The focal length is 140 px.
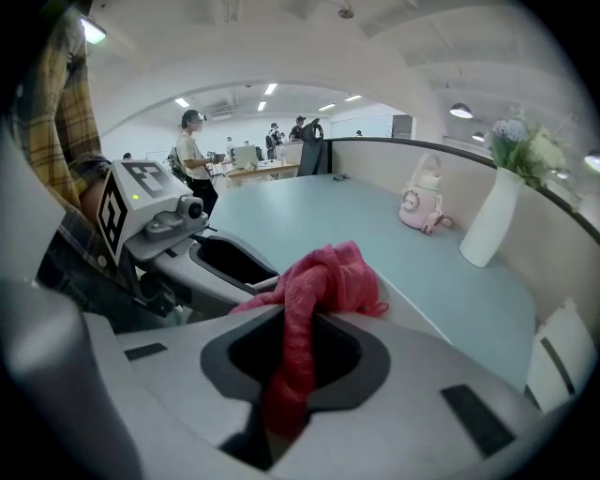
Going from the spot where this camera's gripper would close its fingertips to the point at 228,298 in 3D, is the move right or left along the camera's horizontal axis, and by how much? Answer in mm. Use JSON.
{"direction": "left", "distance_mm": 44}

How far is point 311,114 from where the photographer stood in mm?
4694

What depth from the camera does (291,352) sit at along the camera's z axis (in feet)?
0.264

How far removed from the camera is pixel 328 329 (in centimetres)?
7.6

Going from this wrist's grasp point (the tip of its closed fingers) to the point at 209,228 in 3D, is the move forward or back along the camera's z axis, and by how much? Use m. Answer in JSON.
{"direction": "forward", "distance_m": 0.048}

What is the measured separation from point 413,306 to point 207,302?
17.6cm

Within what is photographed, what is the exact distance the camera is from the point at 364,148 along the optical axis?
0.687m

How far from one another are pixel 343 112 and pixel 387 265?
6.655 m

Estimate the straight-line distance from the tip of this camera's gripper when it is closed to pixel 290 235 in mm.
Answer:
257

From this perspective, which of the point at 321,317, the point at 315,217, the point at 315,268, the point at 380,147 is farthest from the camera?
the point at 380,147

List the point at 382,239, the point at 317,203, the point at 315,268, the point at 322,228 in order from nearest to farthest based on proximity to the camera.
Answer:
the point at 315,268, the point at 382,239, the point at 322,228, the point at 317,203

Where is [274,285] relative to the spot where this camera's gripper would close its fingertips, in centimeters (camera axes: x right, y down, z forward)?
(-2.0, -0.4, 2.8)

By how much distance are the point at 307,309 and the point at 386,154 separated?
778 mm

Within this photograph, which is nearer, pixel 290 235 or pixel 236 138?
pixel 290 235

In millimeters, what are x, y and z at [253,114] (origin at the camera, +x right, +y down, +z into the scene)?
(-1755, -4477, 4107)

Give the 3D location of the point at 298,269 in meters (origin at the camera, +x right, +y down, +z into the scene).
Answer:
(-0.002, 0.026, 0.106)

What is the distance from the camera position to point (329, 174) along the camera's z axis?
912mm

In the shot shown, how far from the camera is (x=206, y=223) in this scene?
0.152 meters

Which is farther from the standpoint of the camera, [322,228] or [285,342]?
[322,228]

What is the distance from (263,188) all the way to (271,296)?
28.19 inches

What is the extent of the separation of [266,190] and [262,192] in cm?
2.8

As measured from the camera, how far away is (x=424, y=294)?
190 mm

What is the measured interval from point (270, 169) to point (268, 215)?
1.180 m

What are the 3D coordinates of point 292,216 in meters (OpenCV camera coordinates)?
(-0.029, -0.063, 0.444)

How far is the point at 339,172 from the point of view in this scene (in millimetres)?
950

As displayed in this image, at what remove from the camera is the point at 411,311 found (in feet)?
0.332
